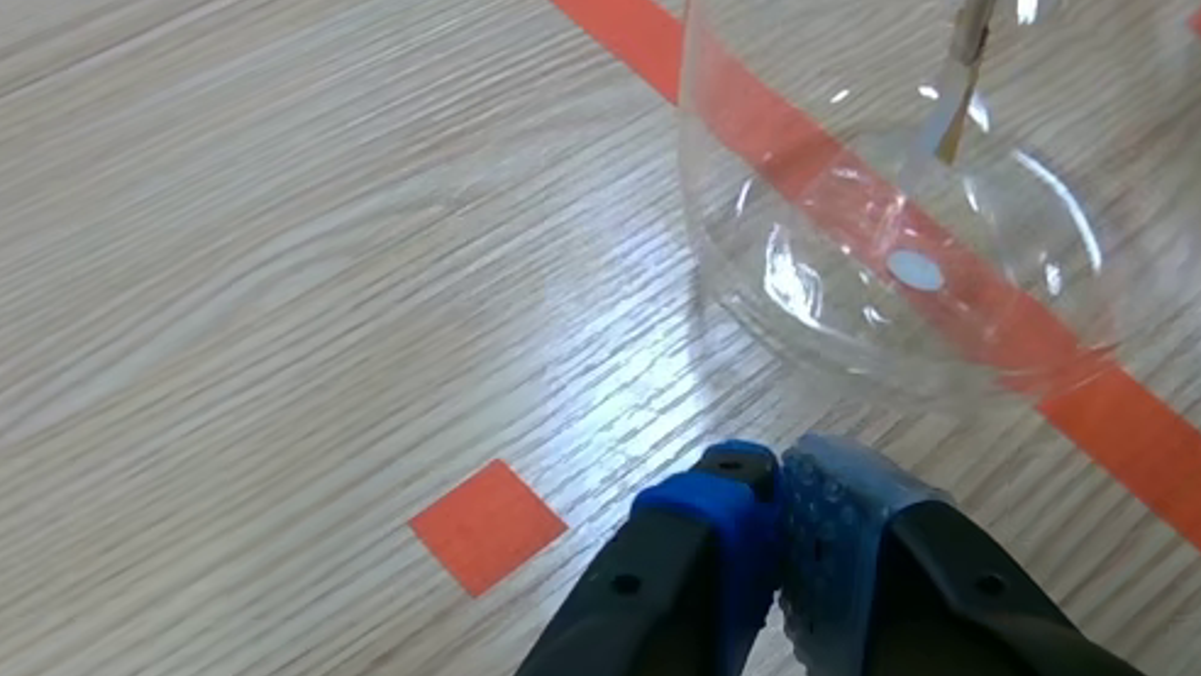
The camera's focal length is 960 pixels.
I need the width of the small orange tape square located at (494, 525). 2cm
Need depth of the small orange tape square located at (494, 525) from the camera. 17cm
